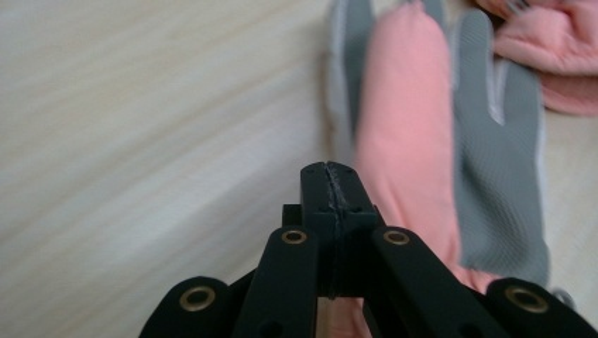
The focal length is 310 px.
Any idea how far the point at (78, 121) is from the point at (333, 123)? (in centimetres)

12.6

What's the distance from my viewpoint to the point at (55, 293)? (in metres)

0.122

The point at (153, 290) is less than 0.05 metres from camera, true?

no

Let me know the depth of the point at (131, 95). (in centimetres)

15.6

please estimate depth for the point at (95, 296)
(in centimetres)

12.3

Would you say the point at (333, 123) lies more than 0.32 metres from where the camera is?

no

